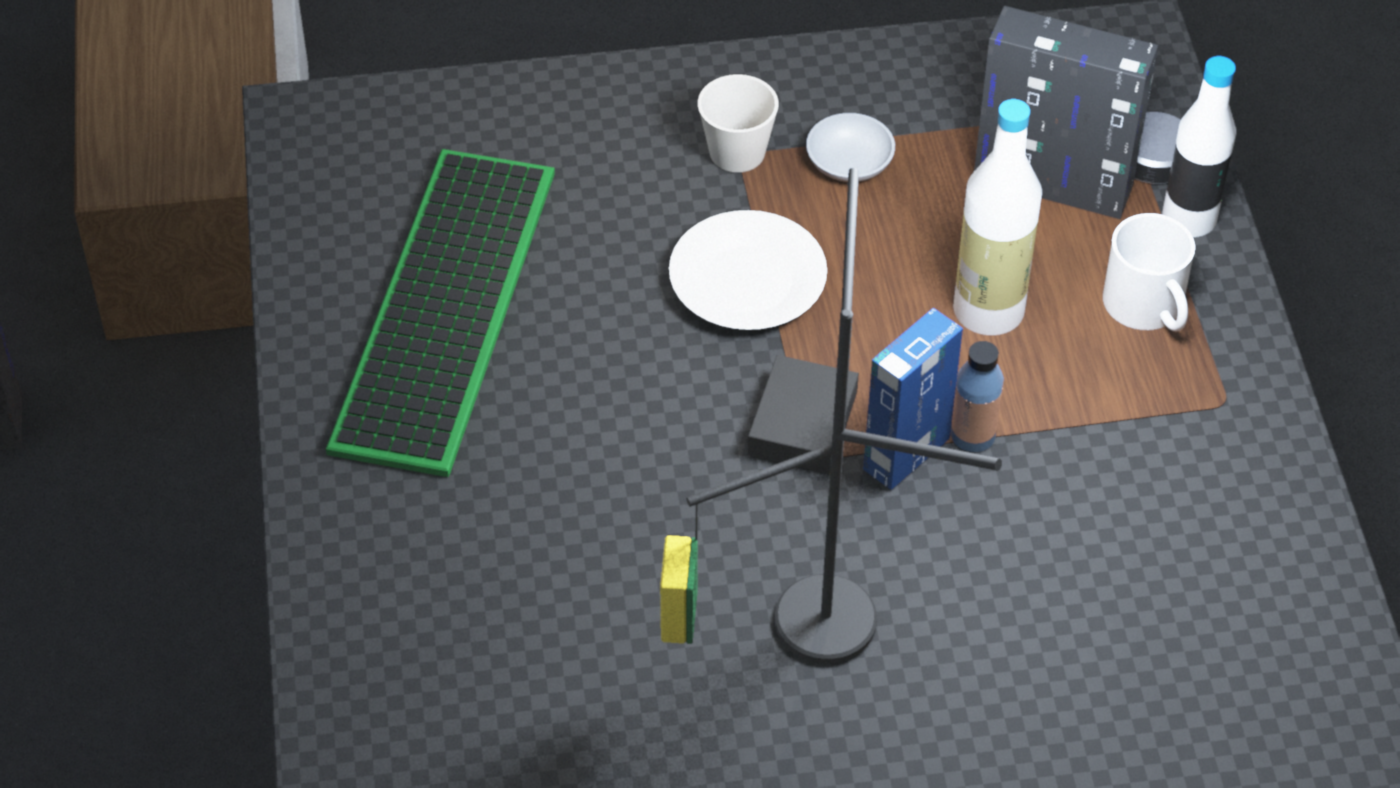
**Question:** Along the camera's depth axis, how much farther is the spot at column 179, row 552 than the spot at column 793, row 618? Tell me briefly.
**Answer:** The spot at column 179, row 552 is 1.16 metres farther back.

**Question:** Can you tell how far the bottle located at column 1203, row 153 is from the camera? Tell me briefly.
**Answer:** 2.99 metres, roughly.

**Question:** the spot at column 192, row 265 or the box located at column 798, row 412 nearer to camera
Tell me briefly.
**Answer:** the box located at column 798, row 412

**Question:** need distance the bottle located at column 1203, row 153 to the box located at column 798, row 412
Tell me briefly.
**Answer:** ~0.52 metres

**Question:** How much extra distance from the camera does the spot at column 187, row 511 have compared with the spot at column 1111, row 87? Tell me briefly.
**Answer:** About 1.00 metres further away.

